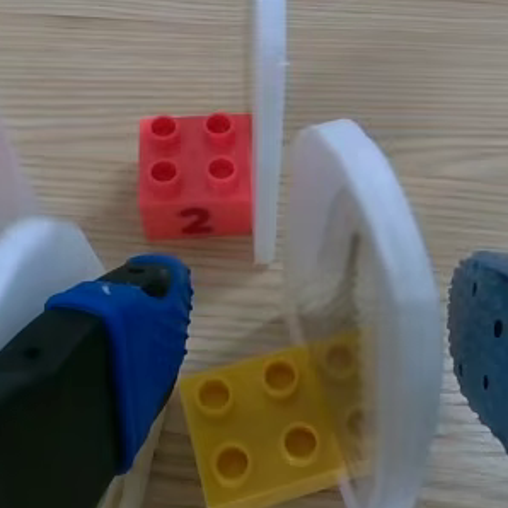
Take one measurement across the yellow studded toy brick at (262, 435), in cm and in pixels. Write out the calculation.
Real span ≈ 3.2 cm
Endpoints: (242, 359), (280, 501)
Span in pixels = √((280 - 242)² + (501 - 359)²) = 147 px
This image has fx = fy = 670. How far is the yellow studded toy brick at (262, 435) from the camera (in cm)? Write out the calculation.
Depth = focal length × real span / span in pixels = 670 × 3.2 / 147 = 14.6 cm
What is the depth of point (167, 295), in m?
0.126
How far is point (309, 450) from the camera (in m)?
0.147
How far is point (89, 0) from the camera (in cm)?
25.0
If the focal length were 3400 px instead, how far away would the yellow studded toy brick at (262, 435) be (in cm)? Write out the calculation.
Depth = focal length × real span / span in pixels = 3400 × 3.2 / 147 = 74.0 cm
